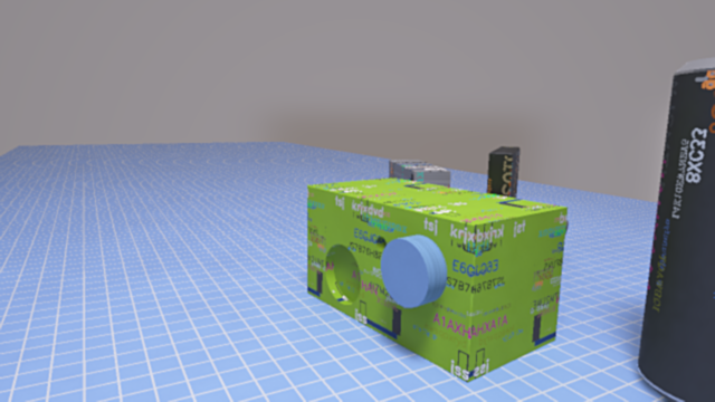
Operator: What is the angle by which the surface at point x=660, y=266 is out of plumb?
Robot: 0 deg.
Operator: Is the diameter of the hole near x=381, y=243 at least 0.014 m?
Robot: No.
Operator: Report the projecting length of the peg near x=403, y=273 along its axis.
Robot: 0.011 m.
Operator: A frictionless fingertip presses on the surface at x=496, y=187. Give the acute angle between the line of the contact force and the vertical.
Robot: 90 deg.
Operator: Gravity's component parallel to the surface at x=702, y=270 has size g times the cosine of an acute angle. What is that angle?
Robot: 0 deg.
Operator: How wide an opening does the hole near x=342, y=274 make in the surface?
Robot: 0.035 m.
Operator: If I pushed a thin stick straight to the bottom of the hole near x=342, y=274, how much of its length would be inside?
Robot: 0.006 m.
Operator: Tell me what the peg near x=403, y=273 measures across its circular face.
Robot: 0.031 m.
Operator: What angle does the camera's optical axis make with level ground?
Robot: 10 deg.
